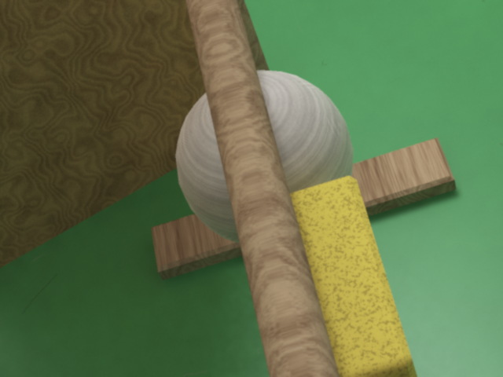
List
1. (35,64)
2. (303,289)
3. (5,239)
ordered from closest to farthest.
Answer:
(303,289), (35,64), (5,239)

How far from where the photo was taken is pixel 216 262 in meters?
0.569

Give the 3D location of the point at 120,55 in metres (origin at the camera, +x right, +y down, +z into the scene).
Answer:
(-0.066, -0.067, 0.547)

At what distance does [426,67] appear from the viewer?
61.6 centimetres

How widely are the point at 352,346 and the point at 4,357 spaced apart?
30.1cm

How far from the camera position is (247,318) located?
54.7 cm

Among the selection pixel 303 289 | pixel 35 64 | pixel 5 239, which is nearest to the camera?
pixel 303 289

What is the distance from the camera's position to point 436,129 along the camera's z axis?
58.8 centimetres

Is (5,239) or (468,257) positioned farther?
(5,239)

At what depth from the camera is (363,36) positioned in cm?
64.3

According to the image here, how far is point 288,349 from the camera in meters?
0.291

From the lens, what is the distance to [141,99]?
0.573 metres

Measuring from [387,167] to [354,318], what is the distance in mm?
250

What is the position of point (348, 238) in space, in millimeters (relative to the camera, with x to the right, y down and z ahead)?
(31, 16, 342)

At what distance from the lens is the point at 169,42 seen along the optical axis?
55.6cm

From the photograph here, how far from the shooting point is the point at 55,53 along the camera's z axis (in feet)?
1.733

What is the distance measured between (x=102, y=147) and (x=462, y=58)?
0.208m

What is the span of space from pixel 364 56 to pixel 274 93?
0.258m

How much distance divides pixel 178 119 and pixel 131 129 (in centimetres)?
2.8

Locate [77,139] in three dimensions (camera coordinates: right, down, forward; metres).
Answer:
(-0.091, -0.026, 0.571)

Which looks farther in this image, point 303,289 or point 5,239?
point 5,239

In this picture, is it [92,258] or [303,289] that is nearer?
[303,289]

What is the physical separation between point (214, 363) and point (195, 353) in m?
0.012
